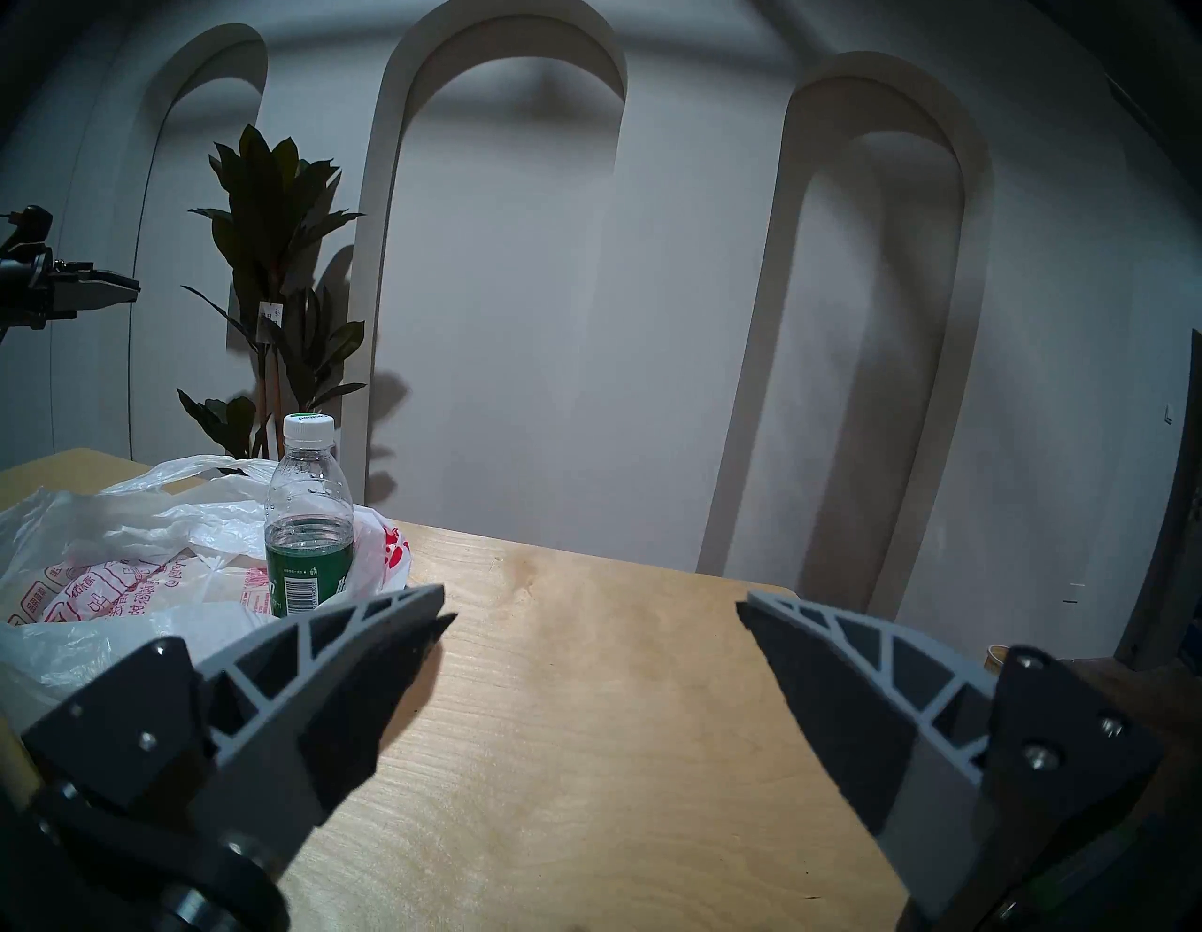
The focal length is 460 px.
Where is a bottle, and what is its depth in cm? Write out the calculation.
Position in the image: (311, 512)
Opposite edges: (265, 515), (353, 515)
Size in the image = 353 - 265 = 88 px
Actual size: about 5.8 cm
Depth = focal length * actual size / size in the image = 460 * 5.8 / 88 = 30.3 cm
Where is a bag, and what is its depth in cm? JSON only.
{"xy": [198, 551], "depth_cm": 40.9}
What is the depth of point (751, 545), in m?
1.780
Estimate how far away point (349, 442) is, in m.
1.609
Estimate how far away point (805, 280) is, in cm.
157.5
